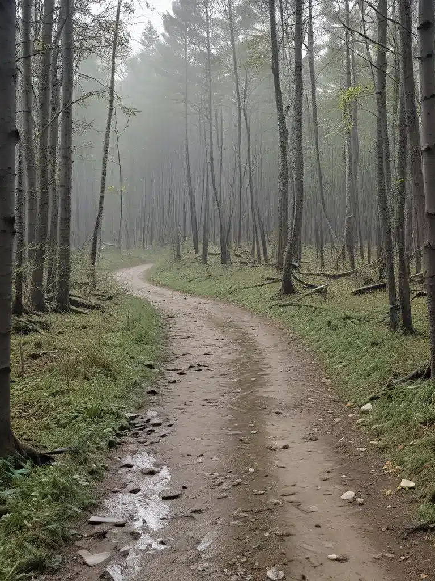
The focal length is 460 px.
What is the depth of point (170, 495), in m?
3.93
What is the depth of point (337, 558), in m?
3.15
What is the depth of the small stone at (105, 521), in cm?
354.7
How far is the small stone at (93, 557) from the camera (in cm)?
313.3
